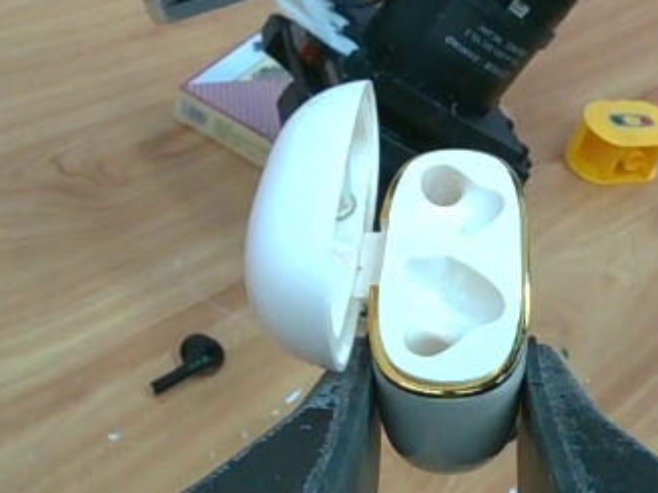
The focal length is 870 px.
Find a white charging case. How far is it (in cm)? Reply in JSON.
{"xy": [424, 275], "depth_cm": 12.8}
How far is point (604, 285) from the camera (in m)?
0.45
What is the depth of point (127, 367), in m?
0.34
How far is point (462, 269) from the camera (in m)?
0.13
